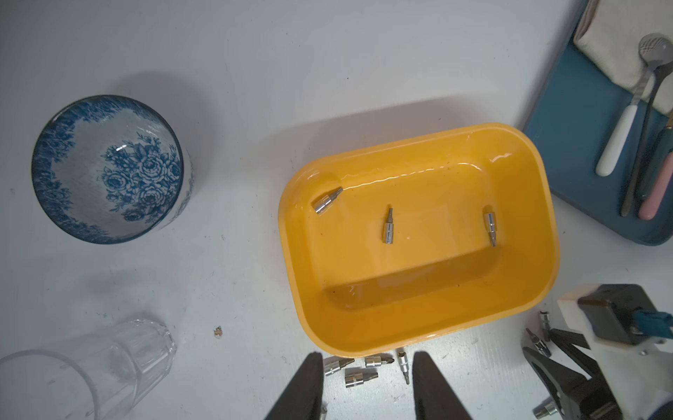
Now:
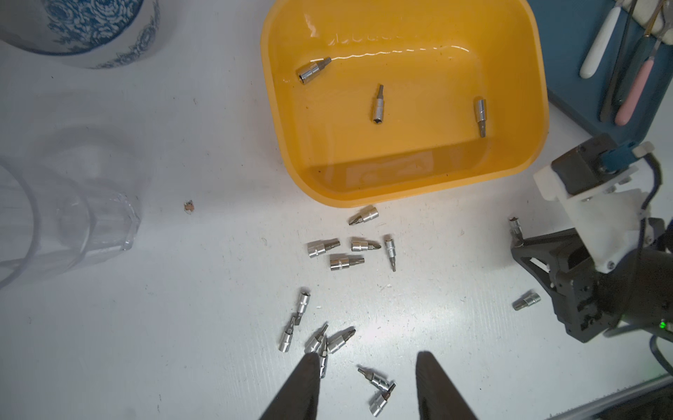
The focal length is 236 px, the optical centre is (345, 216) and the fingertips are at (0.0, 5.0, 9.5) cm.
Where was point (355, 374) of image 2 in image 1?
out of view
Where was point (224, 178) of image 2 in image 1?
[247, 303]
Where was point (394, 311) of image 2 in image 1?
out of view
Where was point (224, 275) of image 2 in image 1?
[248, 392]
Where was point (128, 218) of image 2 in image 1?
[167, 351]
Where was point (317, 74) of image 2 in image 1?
[330, 204]
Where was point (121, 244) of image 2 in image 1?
[161, 372]
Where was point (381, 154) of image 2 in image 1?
[392, 271]
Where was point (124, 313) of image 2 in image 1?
out of view
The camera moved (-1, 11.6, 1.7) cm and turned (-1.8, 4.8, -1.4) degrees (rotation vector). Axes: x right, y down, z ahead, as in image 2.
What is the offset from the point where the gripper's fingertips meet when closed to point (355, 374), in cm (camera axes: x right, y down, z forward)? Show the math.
In image 1: out of view, so can't triangulate
Depth by eye ≈ 26.3 cm
Right of the camera ≈ 1.0 cm
Down from the camera ≈ 16.5 cm
Offset = (right, down, depth) - fingertips = (1.0, 16.5, 26.3) - (0.0, 5.0, 9.5) = (1.0, 11.5, 16.8) cm
Is that point where the fingertips would close? no
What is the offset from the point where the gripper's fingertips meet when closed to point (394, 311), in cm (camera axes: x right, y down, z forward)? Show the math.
In image 1: out of view, so can't triangulate
Depth by eye ≈ 27.0 cm
Right of the camera ≈ 5.5 cm
Down from the camera ≈ 10.1 cm
Offset = (right, down, depth) - fingertips = (5.5, 10.1, 27.0) - (0.0, 5.0, 9.5) = (5.5, 5.1, 17.5) cm
Is that point where the fingertips would close? no
